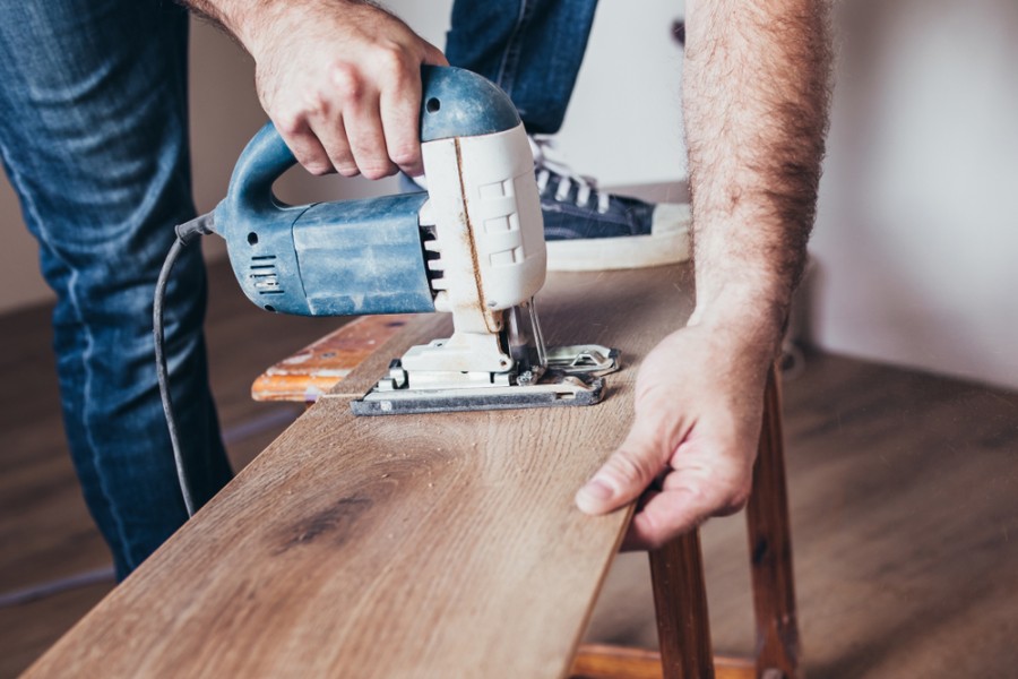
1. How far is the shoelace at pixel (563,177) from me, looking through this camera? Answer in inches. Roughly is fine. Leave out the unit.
42
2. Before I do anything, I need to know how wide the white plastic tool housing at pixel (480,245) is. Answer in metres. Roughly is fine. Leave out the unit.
0.06
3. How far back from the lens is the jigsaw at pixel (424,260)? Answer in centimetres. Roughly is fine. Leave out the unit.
82
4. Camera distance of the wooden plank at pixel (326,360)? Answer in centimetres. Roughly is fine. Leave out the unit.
101
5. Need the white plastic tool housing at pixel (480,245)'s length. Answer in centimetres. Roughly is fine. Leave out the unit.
13
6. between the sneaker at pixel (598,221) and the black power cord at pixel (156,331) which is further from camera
sneaker
